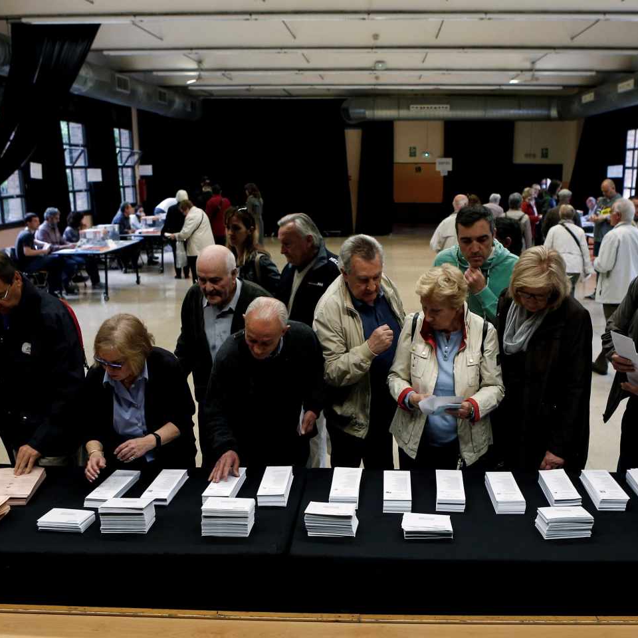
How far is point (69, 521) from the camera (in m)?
2.17
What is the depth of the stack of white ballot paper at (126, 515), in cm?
214.1
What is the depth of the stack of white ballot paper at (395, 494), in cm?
230.1
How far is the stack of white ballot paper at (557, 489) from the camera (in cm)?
228.7
